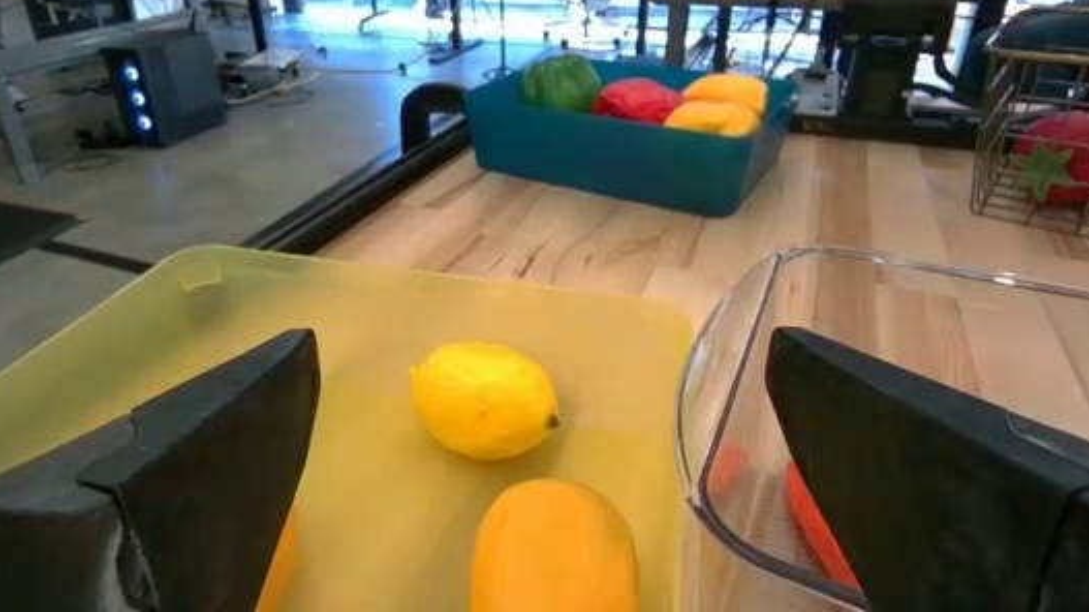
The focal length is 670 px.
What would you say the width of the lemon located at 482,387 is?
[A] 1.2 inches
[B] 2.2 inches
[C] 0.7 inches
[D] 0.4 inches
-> B
